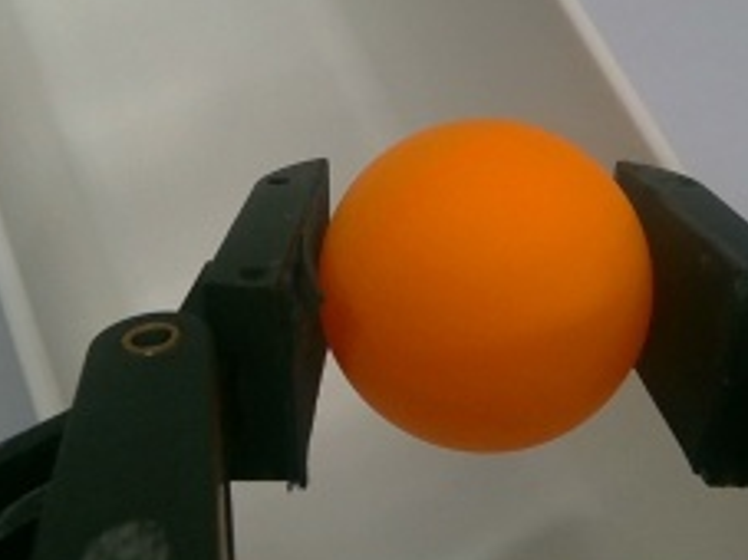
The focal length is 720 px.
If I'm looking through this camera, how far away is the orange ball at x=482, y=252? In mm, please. 83 millimetres
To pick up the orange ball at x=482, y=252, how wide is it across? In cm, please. 4 centimetres
